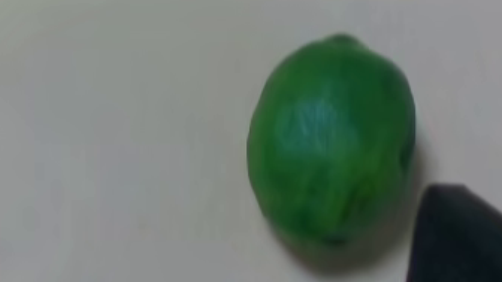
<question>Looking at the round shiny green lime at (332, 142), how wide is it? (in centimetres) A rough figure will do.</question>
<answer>6</answer>
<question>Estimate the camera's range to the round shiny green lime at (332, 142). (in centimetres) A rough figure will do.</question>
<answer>32</answer>
